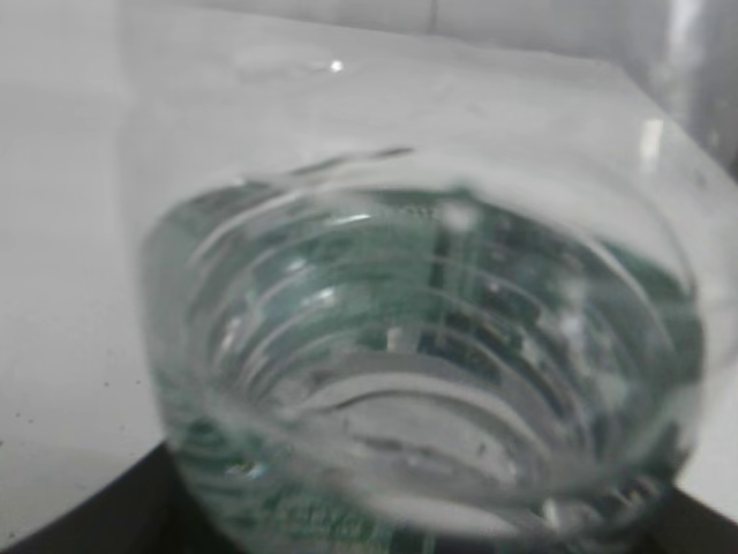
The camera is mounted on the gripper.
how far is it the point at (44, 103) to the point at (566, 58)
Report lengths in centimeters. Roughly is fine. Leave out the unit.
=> 49
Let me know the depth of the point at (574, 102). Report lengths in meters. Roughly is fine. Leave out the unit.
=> 0.47
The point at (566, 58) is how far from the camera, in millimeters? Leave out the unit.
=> 600
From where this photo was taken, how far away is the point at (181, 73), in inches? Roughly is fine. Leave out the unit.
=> 16
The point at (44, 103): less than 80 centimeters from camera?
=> Yes
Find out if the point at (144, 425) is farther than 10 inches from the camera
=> No
